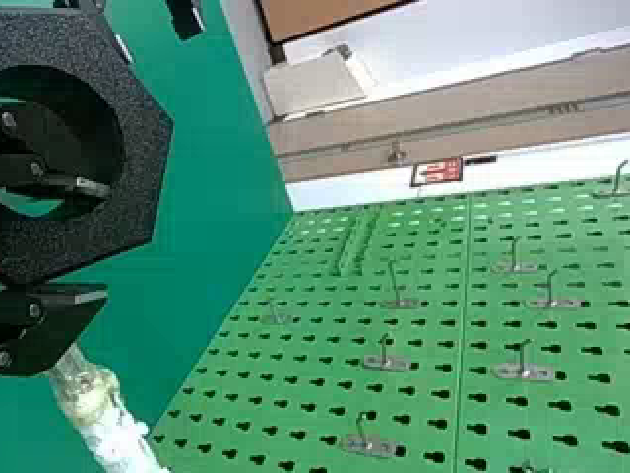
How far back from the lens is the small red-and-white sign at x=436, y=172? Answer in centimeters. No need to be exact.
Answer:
151 cm
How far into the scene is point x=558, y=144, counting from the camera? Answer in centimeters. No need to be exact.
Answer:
142 cm
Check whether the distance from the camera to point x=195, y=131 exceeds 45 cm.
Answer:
yes
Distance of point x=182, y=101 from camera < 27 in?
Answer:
no
